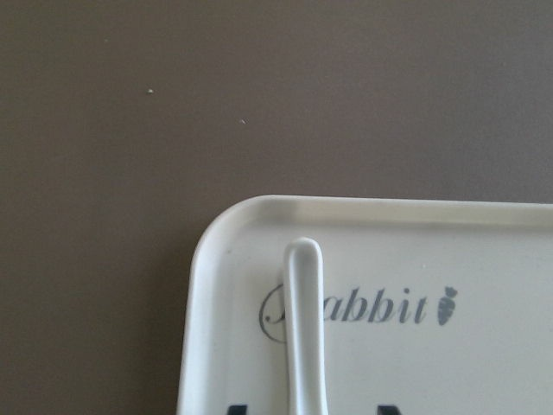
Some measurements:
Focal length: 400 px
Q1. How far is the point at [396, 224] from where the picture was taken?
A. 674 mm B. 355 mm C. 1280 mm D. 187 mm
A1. D

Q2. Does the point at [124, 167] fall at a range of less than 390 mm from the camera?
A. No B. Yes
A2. B

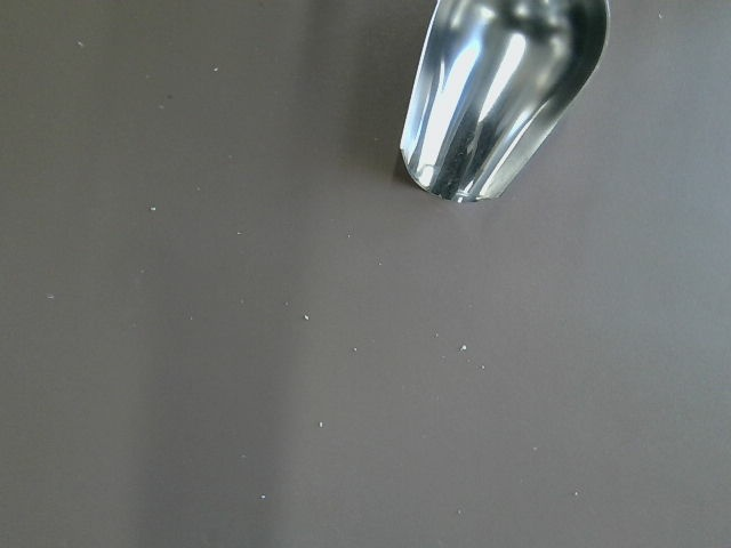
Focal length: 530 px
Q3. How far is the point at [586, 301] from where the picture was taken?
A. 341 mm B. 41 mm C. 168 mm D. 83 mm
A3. A

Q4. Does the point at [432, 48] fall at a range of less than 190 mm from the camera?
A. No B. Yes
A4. A

